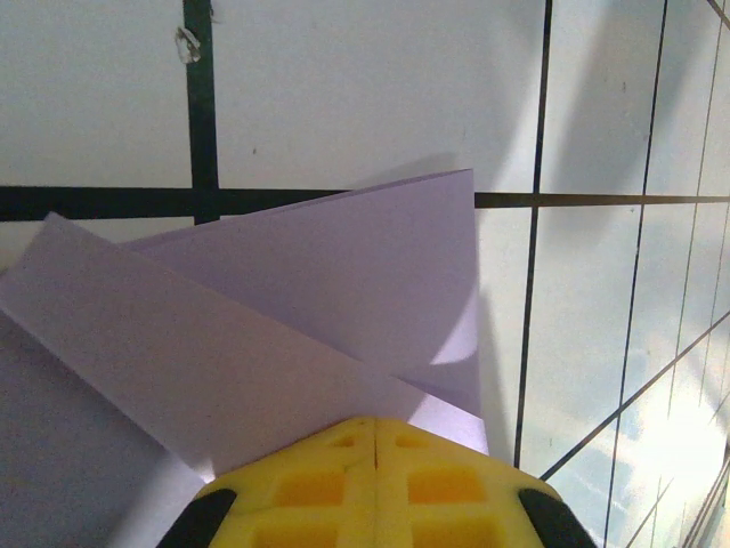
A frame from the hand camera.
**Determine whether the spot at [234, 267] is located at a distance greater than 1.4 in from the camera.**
yes

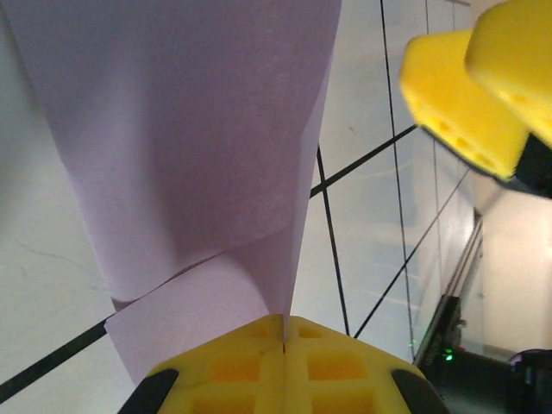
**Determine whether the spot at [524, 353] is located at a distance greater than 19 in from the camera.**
no

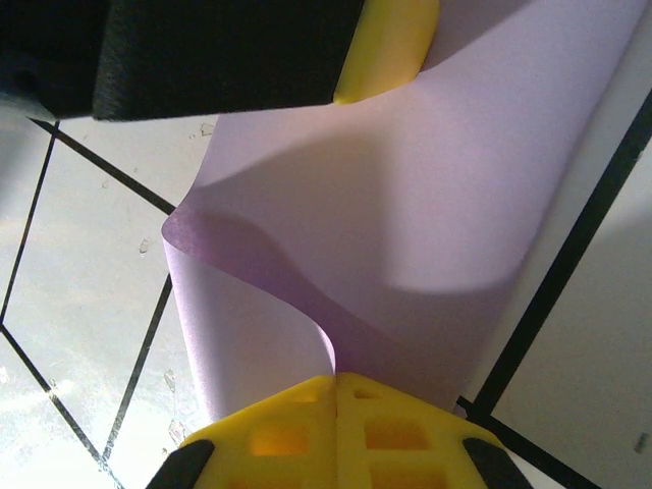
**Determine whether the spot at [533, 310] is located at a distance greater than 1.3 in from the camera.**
yes

